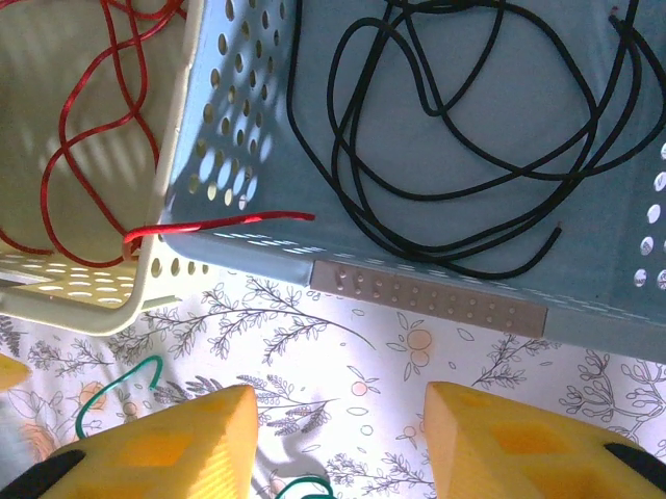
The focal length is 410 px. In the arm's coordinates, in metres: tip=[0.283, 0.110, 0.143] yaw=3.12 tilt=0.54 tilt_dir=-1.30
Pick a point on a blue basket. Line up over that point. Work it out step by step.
Blue basket: at (595, 293)
Going straight down, the gripper lands at: (379, 332)
Gap right in the image ≈ 0.109 m
Gap up in the image ≈ 0.020 m
Image right, in the arm's axes = (cos(yaw), sin(yaw)) = (cos(3.12), sin(3.12)) = (-1.000, 0.022)
Image up, in the arm's axes = (-sin(yaw), cos(yaw)) = (-0.022, -1.000)
Move = gap right × image right + gap up × image up = 0.109 × (-1.000, 0.022) + 0.020 × (-0.022, -1.000) = (-0.109, -0.018) m
Target = tip + move = (0.283, 0.110) + (-0.109, -0.018) = (0.174, 0.092) m
Distance to move = √((-0.109)² + (-0.018)²) = 0.110 m
Lined up to begin with (within 0.02 m)? 0.110 ≥ 0.02, so no
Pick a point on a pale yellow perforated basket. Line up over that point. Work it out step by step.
Pale yellow perforated basket: at (49, 38)
Going straight down, the gripper lands at: (379, 332)
Gap right in the image ≈ -0.206 m
Gap up in the image ≈ 0.186 m
Image right, in the arm's axes = (cos(yaw), sin(yaw)) = (cos(3.12), sin(3.12)) = (-1.000, 0.022)
Image up, in the arm's axes = (-sin(yaw), cos(yaw)) = (-0.022, -1.000)
Move = gap right × image right + gap up × image up = -0.206 × (-1.000, 0.022) + 0.186 × (-0.022, -1.000) = (0.202, -0.191) m
Target = tip + move = (0.283, 0.110) + (0.202, -0.191) = (0.485, -0.081) m
Distance to move = √(0.202² + (-0.191)²) = 0.278 m
Lined up to begin with (within 0.02 m)? 0.278 ≥ 0.02, so no
